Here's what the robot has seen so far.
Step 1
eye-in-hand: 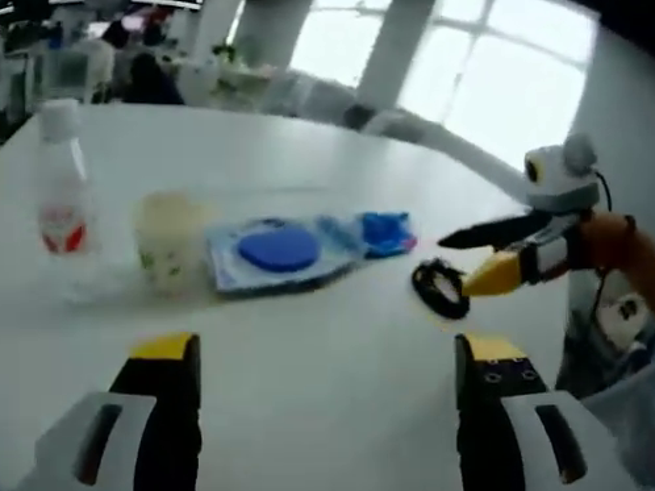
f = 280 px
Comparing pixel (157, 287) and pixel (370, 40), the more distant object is pixel (370, 40).
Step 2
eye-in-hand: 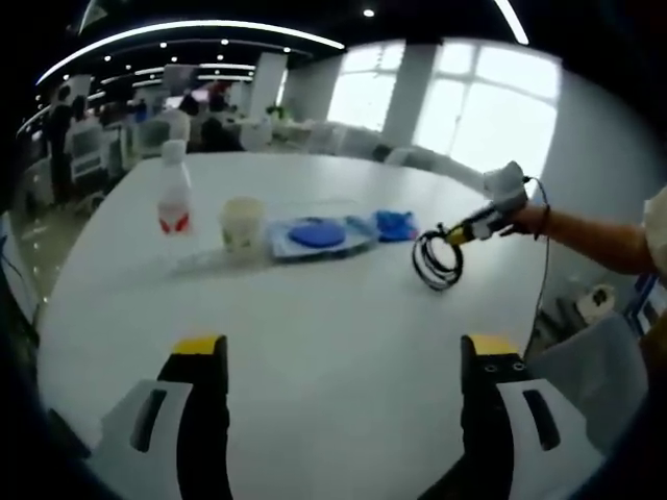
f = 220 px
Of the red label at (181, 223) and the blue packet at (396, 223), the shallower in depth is the red label.
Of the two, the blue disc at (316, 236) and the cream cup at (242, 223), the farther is the blue disc.
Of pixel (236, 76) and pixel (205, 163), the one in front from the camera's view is pixel (205, 163).
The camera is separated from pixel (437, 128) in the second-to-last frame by 2.33 m.
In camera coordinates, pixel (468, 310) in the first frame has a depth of 0.38 m.
